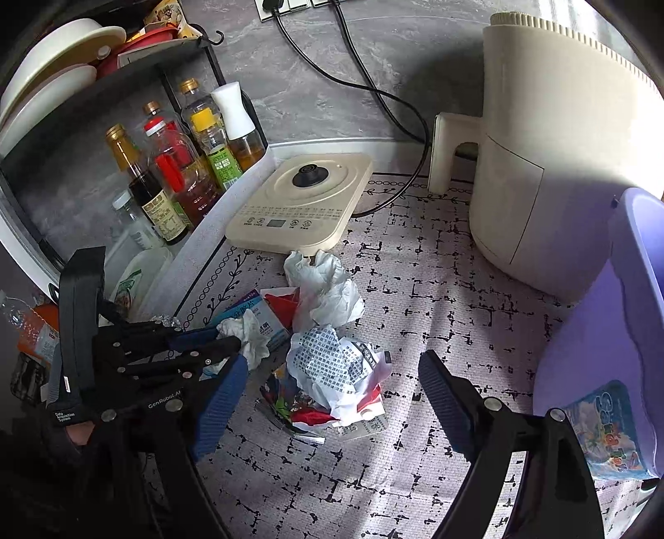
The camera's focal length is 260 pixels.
Q: Find the depth of the printed wrapper at pixel <332, 365>. [cm] Roughly is fine. Spell it out.
A: fourteen centimetres
Q: What depth does the camera see the surface at <272, 388> at in cm? Roughly is fine. Spell it out.
A: eighteen centimetres
Q: Between the surface at <199, 143> and the surface at <133, 357>, what's closest to the camera?
A: the surface at <133, 357>
Q: Which is further off, the surface at <161, 434> or the surface at <138, 130>?
A: the surface at <138, 130>
